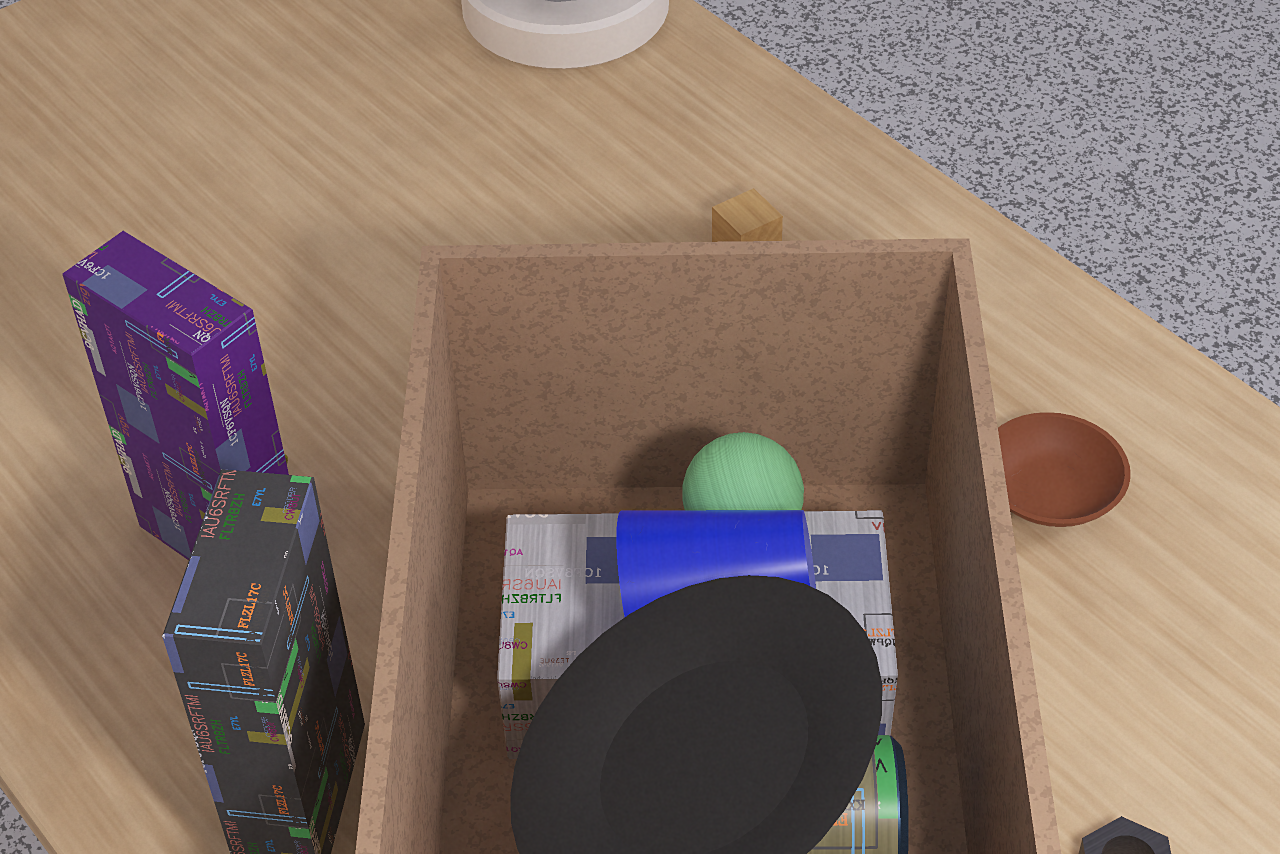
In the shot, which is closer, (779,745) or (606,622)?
(779,745)

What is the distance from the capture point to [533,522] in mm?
1016

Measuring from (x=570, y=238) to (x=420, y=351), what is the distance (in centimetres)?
31.6

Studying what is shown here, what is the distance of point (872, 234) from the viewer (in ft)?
4.12

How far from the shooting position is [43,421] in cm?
116.8

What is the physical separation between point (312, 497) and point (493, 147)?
475 mm

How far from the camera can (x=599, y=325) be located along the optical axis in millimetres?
1033

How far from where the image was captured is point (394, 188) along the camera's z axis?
129.4 centimetres

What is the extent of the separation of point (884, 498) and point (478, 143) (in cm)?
37.8

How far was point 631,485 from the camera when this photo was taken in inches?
44.10

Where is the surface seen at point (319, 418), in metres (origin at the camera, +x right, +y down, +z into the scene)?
(-0.177, -0.005, 1.165)

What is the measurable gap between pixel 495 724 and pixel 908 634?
0.688 ft

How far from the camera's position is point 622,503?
3.655 ft

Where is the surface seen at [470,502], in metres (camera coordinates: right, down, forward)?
(-0.090, 0.040, 1.117)

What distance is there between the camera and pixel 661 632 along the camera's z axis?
0.90 meters

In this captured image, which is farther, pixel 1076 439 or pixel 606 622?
pixel 1076 439

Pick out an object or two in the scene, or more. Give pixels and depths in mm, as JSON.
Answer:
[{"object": "cube", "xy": [746, 219], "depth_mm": 1223}, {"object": "plate", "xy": [703, 727], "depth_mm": 867}]

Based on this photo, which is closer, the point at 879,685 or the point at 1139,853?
the point at 879,685
